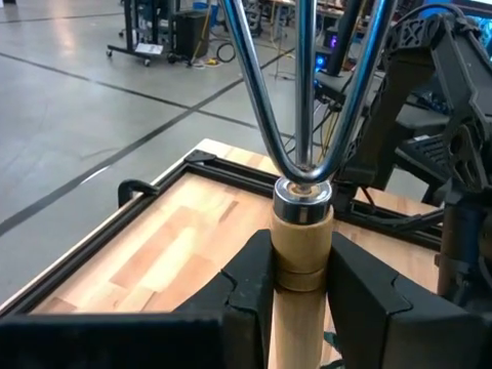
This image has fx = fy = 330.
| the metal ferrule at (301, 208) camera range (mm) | 87 |
